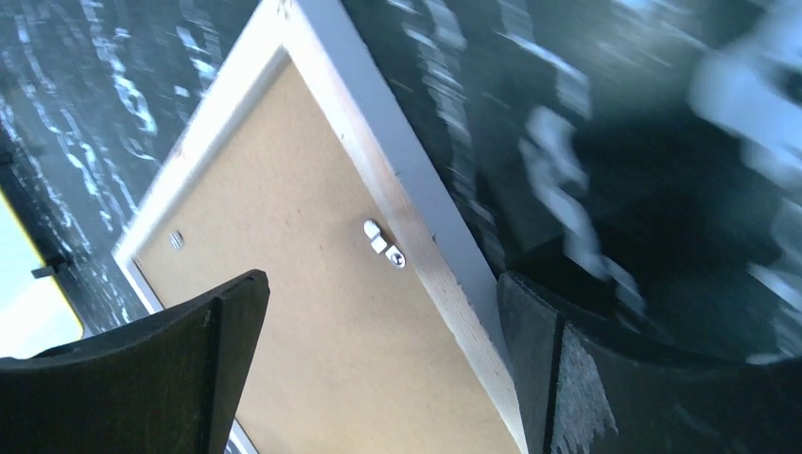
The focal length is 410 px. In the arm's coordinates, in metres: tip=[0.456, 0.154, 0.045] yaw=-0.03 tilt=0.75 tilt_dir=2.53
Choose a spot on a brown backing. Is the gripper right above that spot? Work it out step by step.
Brown backing: at (363, 385)
Going straight down, the gripper lands at: (404, 261)
Offset right in the picture ~ -0.035 m
Offset up in the picture ~ -0.103 m
Picture right, in the arm's axes = (cos(yaw), sin(yaw)) = (cos(-0.03), sin(-0.03)) = (1.000, -0.030)
Picture up, in the arm's axes = (-sin(yaw), cos(yaw)) = (0.030, 1.000)
Move = offset right * picture right + offset up * picture up = -0.035 * (1.000, -0.030) + (-0.103) * (0.030, 1.000) = (-0.038, -0.102) m
New position = tip + move = (0.456, 0.154) + (-0.038, -0.102) = (0.418, 0.052) m
Length of the move = sqrt((-0.038)**2 + (-0.102)**2) = 0.109 m
Lined up (within 0.02 m)? 0.109 >= 0.02, so no
